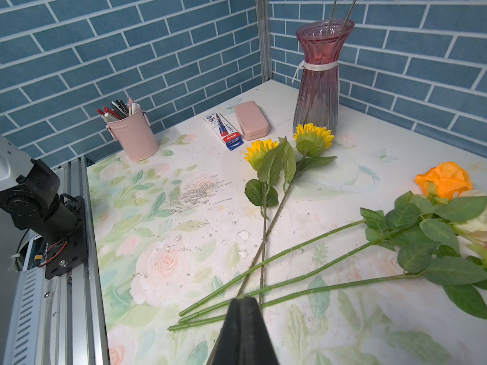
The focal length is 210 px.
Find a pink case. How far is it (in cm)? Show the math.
Pixel: (252, 120)
Endpoints: (239, 124), (264, 116)
Size in pixels = sqrt((264 - 239)**2 + (124 - 116)**2) = 26 px
Physical size ~ 7.3 cm
Depth = focal length * physical size / size in pixels = 210 * 7.3 / 26 = 59.0 cm
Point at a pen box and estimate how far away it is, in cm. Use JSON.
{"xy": [226, 132], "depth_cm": 57.9}
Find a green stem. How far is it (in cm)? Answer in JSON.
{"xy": [279, 255], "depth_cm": 32.2}
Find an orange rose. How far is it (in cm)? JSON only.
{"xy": [451, 179], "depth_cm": 32.1}
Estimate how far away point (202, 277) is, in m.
0.336
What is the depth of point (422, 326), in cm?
25.0
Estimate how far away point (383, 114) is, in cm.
54.2
